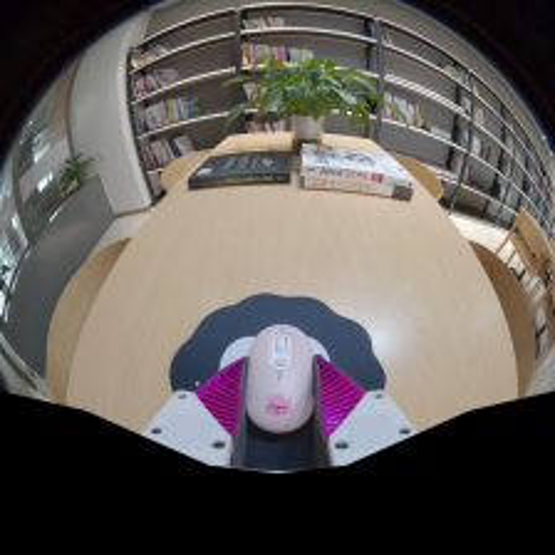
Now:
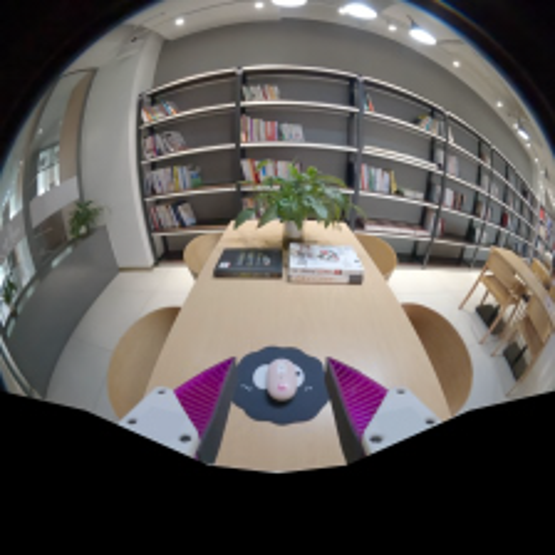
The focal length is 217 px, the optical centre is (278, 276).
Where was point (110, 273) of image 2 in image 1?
[106, 222]
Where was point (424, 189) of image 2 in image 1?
[451, 131]
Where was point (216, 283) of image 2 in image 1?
[191, 197]
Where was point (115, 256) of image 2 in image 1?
[110, 203]
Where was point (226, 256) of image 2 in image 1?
[210, 162]
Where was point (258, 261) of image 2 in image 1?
[255, 163]
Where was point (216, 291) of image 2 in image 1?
[189, 207]
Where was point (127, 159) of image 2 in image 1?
[117, 104]
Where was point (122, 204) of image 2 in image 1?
[114, 148]
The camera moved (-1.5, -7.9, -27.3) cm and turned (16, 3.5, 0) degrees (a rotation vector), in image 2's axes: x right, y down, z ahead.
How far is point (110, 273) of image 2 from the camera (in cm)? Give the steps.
Same point in image 1: (106, 222)
Lens distortion: too large to triangulate
Depth by eye ≈ 210.8 cm
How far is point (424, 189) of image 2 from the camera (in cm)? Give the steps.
Same point in image 1: (451, 131)
Lens distortion: too large to triangulate
Depth by eye ≈ 204.2 cm
